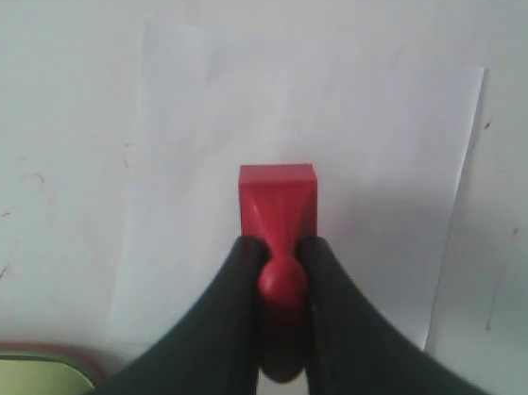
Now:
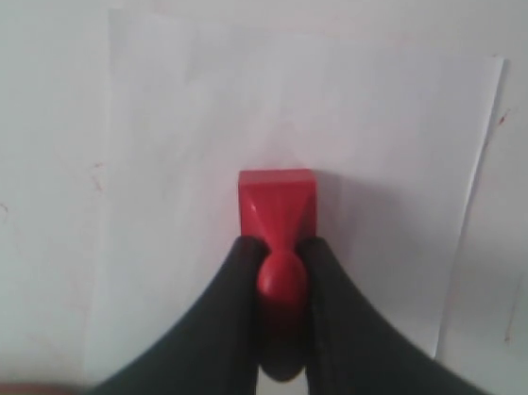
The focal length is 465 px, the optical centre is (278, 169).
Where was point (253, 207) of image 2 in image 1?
moved
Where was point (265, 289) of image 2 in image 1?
moved
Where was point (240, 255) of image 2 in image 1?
on the gripper
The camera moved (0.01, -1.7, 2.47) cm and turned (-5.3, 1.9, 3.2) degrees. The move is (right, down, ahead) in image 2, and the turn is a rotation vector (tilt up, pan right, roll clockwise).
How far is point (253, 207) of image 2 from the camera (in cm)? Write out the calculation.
Same point in image 1: it moved, so can't triangulate
Depth ≈ 11.3 cm
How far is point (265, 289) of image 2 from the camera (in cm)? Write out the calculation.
Same point in image 1: it moved, so can't triangulate
Depth ≈ 9.7 cm
